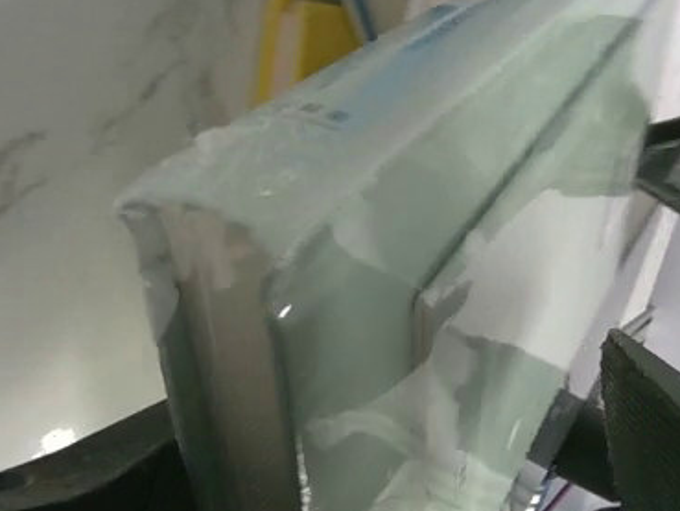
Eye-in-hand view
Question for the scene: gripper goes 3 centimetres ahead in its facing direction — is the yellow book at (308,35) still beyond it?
Yes

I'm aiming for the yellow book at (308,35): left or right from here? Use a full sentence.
In the photo, the yellow book at (308,35) is found to the left of the gripper.

